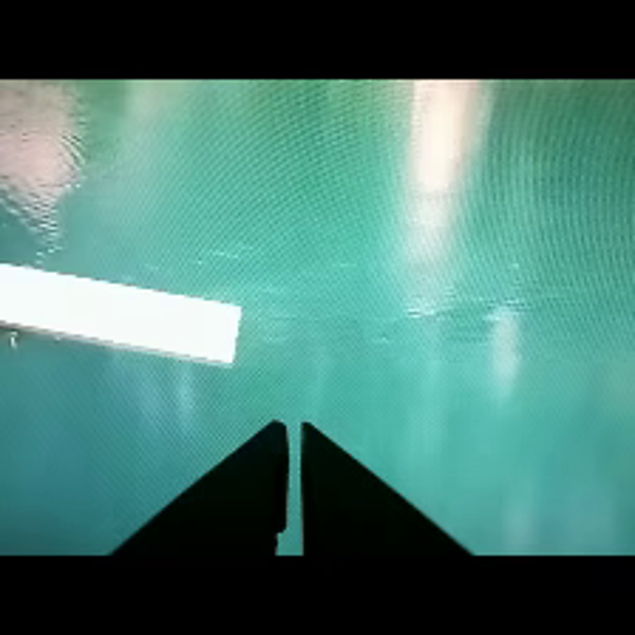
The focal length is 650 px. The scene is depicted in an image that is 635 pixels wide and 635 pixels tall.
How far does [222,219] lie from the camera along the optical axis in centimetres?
35.7

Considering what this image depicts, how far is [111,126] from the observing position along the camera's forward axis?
0.356 meters

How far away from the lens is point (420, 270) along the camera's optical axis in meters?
0.348

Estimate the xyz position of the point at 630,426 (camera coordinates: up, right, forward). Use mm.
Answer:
(-39, 190, 349)

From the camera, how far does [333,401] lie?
36.2 centimetres

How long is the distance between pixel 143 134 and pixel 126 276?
0.078 m

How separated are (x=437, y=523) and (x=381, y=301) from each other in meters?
0.128

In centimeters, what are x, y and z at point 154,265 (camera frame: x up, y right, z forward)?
(4.9, -6.8, 36.3)

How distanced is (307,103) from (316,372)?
0.474ft

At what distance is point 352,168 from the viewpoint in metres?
0.346

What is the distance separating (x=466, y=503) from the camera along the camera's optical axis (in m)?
0.361

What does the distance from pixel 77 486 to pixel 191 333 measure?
0.119 m

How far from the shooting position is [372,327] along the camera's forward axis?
355 millimetres

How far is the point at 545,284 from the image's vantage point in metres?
0.341

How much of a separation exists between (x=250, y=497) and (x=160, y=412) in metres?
0.263

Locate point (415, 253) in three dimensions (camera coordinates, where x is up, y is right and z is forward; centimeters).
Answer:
(5.3, 7.5, 34.7)

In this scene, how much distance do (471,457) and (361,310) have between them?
102mm

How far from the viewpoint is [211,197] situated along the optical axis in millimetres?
356
